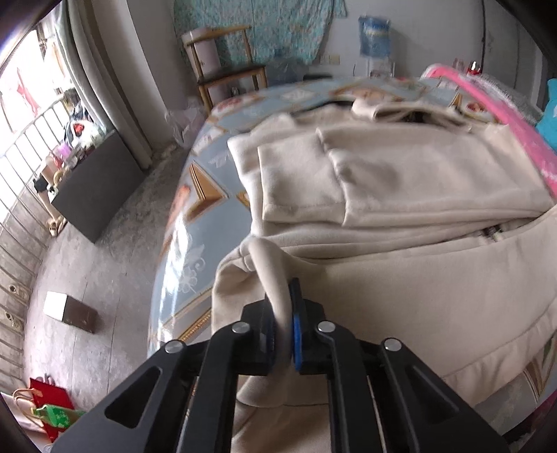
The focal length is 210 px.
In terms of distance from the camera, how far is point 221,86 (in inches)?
52.96

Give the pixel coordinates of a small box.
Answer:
(70, 312)

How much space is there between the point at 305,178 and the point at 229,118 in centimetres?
25.9

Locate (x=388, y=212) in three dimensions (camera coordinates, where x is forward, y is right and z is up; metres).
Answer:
(0.149, 0.084, 0.017)

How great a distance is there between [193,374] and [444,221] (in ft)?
0.634

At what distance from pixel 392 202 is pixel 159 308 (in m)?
0.215

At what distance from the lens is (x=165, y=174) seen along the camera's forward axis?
1121 mm

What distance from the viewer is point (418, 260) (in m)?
0.129

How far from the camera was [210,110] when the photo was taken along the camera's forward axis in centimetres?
105.7

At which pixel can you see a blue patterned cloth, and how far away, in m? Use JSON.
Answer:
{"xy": [195, 216], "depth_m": 0.207}

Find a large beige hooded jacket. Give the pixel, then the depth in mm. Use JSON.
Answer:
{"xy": [400, 195], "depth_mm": 164}

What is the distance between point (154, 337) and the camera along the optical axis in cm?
14.6

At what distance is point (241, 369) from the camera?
6.6 centimetres

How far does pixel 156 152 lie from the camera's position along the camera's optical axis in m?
1.328

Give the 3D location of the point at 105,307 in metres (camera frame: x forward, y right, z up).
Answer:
(0.686, -0.776, -0.327)

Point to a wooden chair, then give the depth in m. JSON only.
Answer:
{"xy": [223, 70], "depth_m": 1.047}

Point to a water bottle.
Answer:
[374,35]

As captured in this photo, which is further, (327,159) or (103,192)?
(103,192)

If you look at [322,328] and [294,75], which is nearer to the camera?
[322,328]

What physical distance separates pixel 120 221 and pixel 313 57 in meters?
1.802

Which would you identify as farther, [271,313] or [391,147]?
[391,147]

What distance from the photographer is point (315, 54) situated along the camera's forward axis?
49.08 inches
